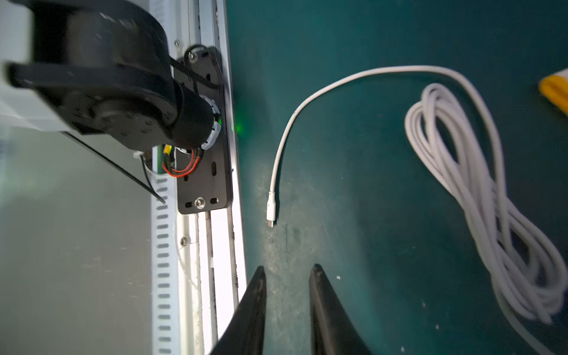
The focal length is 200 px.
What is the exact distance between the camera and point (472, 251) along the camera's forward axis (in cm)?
17.3

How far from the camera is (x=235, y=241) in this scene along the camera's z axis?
24.1 cm

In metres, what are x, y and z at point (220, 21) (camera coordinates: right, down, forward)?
(-0.093, -0.194, 0.287)

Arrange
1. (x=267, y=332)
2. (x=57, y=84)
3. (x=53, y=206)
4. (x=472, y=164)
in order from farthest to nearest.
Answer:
(x=53, y=206) > (x=267, y=332) > (x=472, y=164) > (x=57, y=84)

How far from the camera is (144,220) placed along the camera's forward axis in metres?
0.273

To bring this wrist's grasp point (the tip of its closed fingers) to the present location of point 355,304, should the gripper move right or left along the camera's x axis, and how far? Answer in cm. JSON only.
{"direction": "right", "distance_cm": 6.8}

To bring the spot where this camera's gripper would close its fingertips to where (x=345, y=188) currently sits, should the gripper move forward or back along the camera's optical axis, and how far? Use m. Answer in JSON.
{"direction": "forward", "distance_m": 0.115}

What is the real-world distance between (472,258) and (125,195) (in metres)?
0.411

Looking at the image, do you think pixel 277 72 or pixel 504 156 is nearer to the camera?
pixel 504 156

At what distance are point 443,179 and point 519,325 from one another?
11.8 centimetres

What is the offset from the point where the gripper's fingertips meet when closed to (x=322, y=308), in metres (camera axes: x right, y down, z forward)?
(0.014, -0.001, -0.020)

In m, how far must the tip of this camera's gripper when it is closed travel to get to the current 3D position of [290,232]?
0.125

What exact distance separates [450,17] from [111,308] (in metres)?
0.520

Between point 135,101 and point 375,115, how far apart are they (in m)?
0.212

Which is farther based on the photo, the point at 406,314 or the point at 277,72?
the point at 277,72

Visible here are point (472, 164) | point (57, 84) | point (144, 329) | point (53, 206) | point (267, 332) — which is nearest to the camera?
point (57, 84)

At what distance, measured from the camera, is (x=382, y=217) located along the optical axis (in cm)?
19.6

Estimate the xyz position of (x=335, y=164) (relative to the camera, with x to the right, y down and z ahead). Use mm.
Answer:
(55, -1, 216)

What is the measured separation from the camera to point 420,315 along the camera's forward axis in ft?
0.581

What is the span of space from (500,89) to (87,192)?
0.535 m

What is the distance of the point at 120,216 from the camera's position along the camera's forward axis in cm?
28.5

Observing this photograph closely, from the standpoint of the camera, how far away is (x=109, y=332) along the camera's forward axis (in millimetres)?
262

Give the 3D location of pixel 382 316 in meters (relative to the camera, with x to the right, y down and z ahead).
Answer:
(0.091, 0.130, 0.185)

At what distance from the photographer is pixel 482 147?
18.2cm

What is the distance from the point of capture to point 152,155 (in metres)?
0.275

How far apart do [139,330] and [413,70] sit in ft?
1.401

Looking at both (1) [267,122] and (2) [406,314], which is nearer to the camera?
(2) [406,314]
